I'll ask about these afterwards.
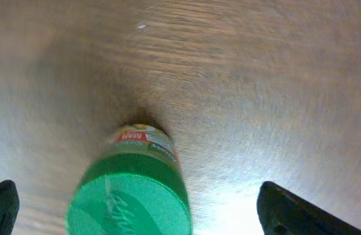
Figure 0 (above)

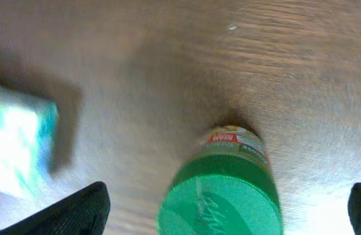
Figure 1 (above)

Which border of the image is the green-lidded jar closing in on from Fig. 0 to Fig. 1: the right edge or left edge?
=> Right edge
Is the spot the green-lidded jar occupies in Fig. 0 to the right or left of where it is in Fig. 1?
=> Left
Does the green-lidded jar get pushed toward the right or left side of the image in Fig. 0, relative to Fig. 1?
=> Left
